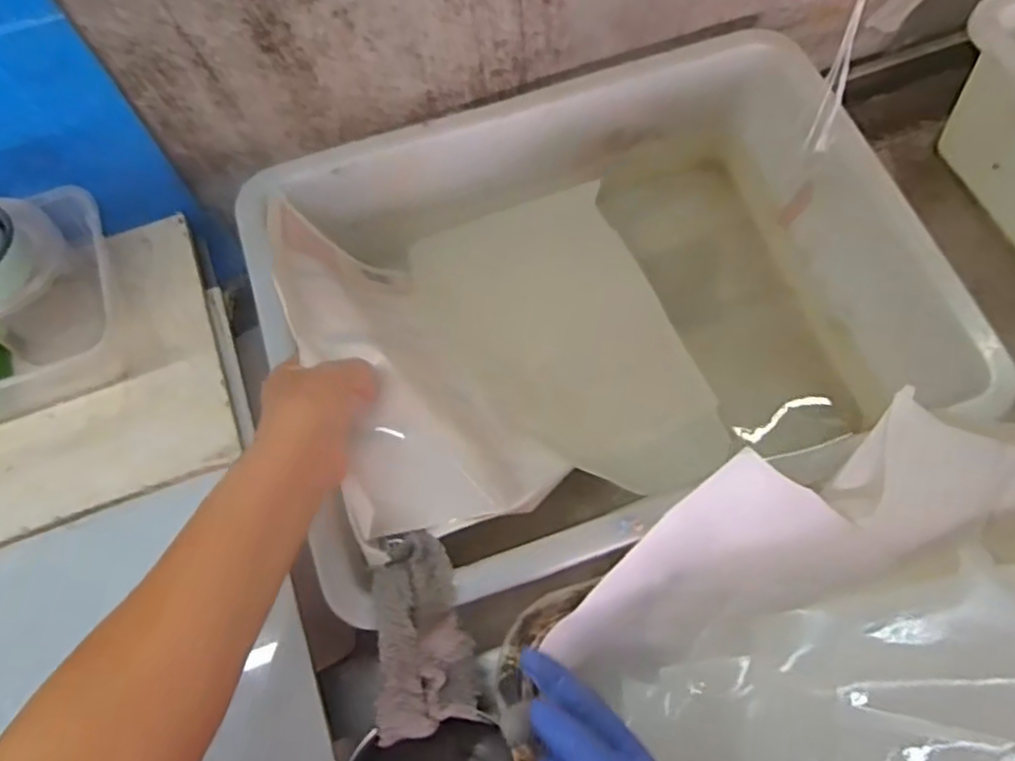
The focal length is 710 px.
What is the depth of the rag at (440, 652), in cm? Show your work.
Edges: (392, 537), (435, 732)
Actual size ≈ 12.8 cm
Size in the image = √((435 - 392)² + (732 - 537)²) = 200 px
Depth = focal length × actual size / size in the image = 710 × 12.8 / 200 = 45.4 cm
